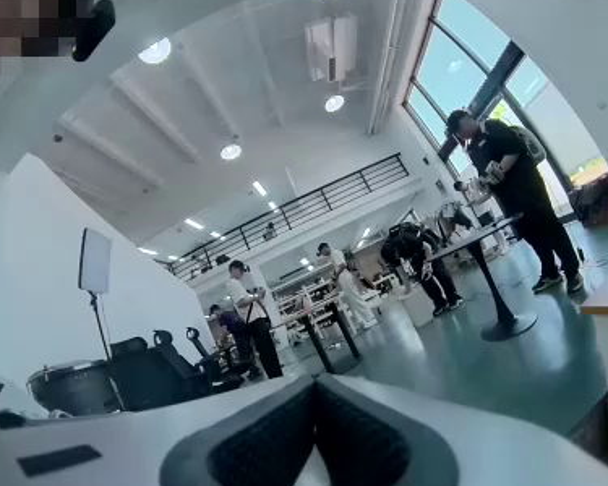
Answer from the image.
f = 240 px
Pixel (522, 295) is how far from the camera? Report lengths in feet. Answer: 5.8
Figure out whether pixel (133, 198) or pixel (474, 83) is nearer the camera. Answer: pixel (474, 83)
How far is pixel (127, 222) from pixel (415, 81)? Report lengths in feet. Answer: 29.4
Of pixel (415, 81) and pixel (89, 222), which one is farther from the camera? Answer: pixel (415, 81)
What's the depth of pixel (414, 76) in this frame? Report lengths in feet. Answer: 15.1
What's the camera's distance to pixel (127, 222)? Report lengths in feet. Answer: 22.9
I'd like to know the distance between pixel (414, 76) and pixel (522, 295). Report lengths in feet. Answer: 16.7
